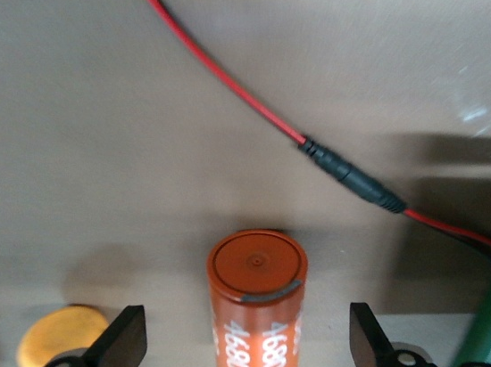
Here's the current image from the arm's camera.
How far do I shift left or right to line up with the orange cylinder at 255,316? Answer in centimeters.

0.4 cm right.

Please tell me the depth of the orange cylinder at 255,316 as seen from the camera.
Options: 14.0 cm | 7.8 cm

14.0 cm

